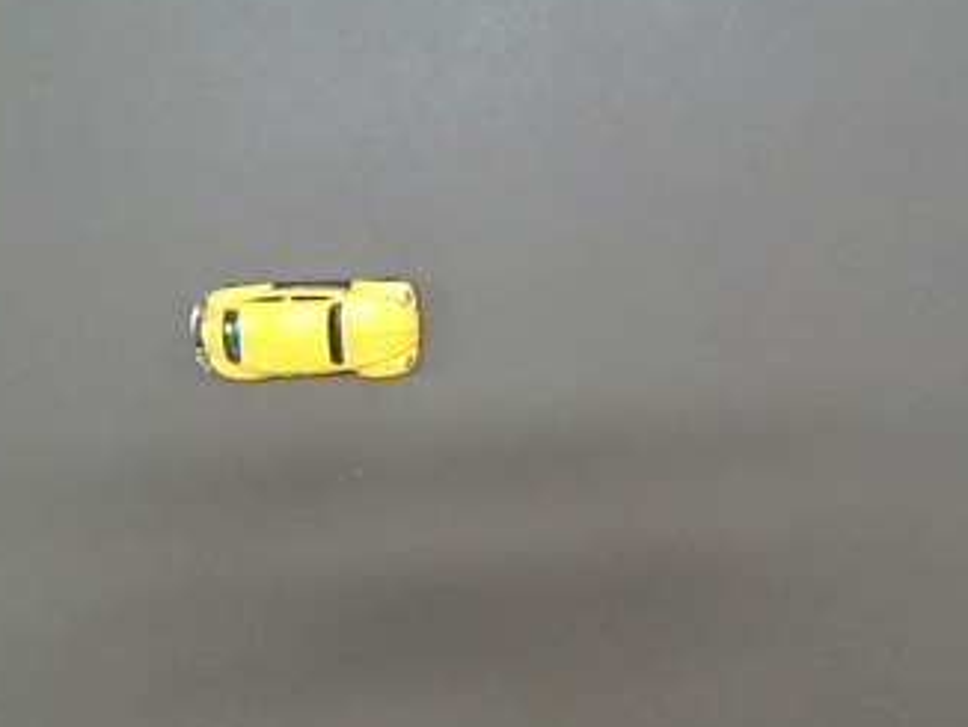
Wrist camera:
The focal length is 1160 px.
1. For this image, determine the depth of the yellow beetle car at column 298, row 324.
53.9 centimeters
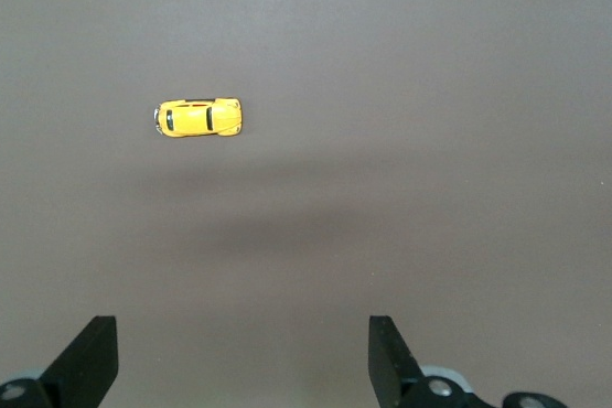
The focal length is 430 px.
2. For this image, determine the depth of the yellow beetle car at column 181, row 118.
52.4 centimeters
